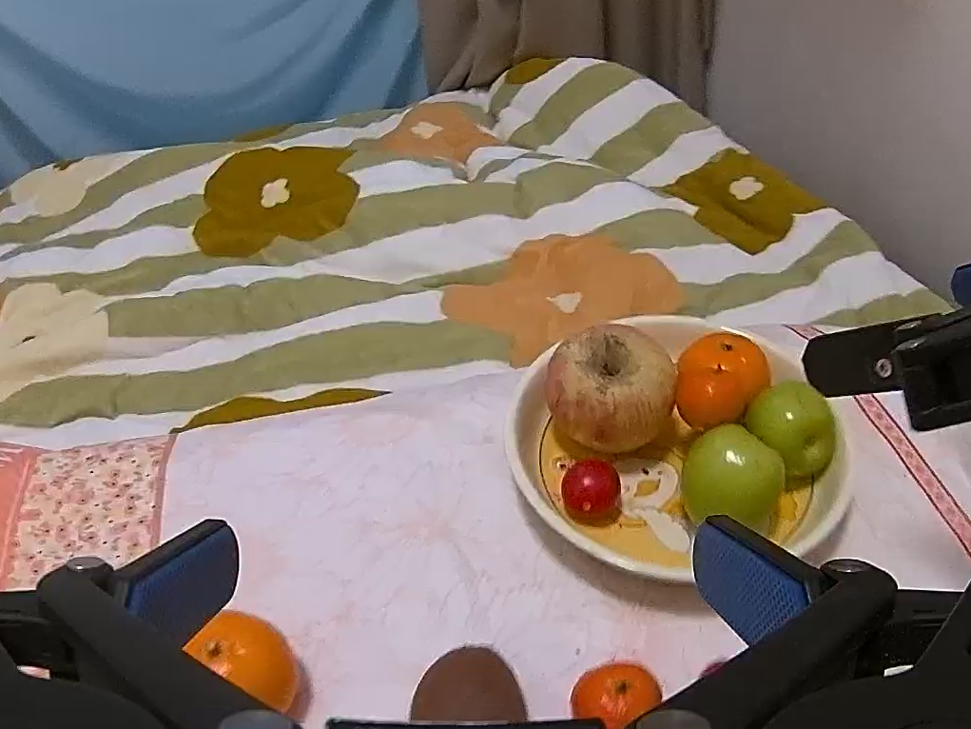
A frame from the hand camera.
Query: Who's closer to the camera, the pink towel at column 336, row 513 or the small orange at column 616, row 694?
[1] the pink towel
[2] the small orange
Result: [2]
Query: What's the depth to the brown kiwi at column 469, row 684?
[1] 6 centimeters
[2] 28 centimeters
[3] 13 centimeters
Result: [2]
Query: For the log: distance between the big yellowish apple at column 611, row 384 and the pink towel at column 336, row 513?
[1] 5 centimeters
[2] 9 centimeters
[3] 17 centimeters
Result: [3]
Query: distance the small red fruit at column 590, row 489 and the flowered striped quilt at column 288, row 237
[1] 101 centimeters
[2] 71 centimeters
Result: [2]
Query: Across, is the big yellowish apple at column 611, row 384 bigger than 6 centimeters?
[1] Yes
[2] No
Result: [1]
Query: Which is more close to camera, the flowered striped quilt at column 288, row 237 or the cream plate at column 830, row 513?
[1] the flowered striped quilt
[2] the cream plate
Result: [2]
